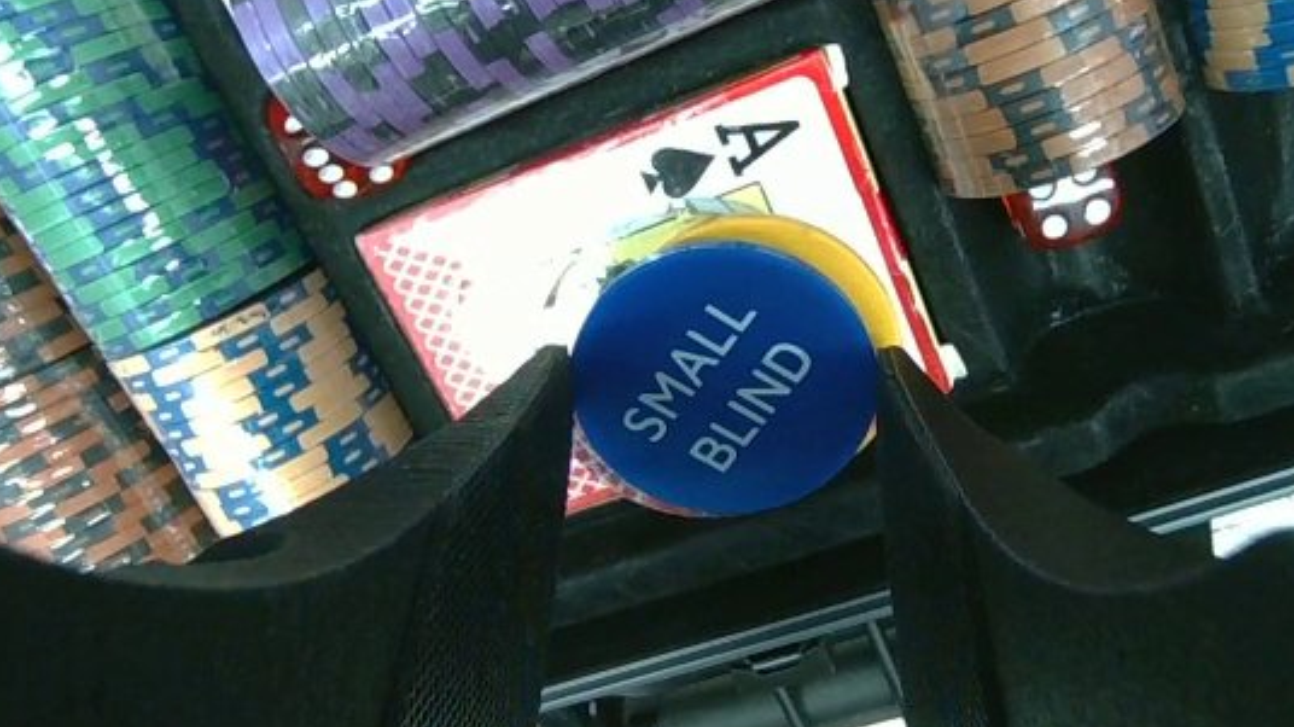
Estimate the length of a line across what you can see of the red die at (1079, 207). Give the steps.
True size ≈ 1.8 cm
Edge pixels: (1018, 229), (1121, 194)
Size in pixels = √((1121 − 1018)² + (229 − 194)²) = 109 px
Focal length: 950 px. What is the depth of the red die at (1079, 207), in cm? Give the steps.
Distance = focal length × true size / size in pixels = 950 × 1.8 / 109 = 15.7 cm
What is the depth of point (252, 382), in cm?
16.0
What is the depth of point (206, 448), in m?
0.16
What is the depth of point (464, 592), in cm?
9.0
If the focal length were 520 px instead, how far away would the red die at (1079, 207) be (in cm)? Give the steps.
Distance = focal length × true size / size in pixels = 520 × 1.8 / 109 = 8.6 cm
